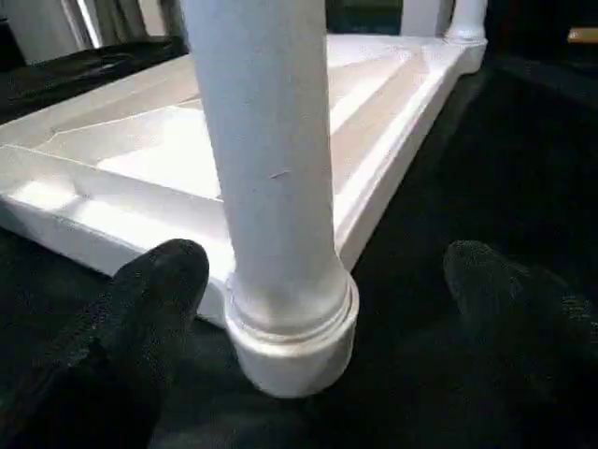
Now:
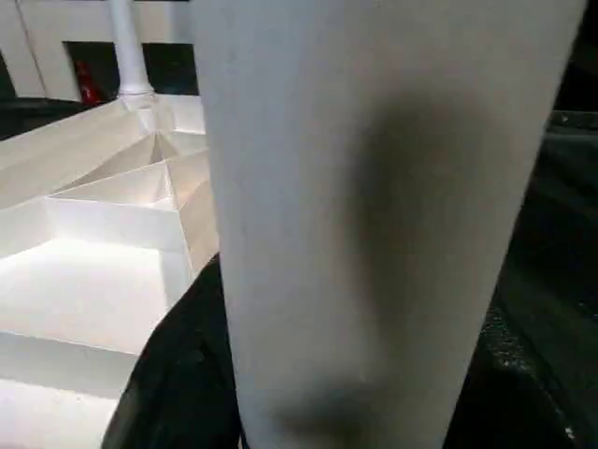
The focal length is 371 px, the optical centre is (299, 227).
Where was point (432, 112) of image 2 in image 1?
out of view
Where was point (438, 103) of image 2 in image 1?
out of view
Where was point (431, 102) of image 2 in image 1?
out of view
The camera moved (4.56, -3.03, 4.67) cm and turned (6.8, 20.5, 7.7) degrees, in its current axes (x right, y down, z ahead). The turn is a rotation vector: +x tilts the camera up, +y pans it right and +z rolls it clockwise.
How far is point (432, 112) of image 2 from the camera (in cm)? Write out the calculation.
Same point in image 1: out of view, so can't triangulate
Depth by eye ≈ 4.4 cm
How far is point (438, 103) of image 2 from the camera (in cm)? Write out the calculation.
Same point in image 1: out of view, so can't triangulate
Depth by eye ≈ 4.3 cm
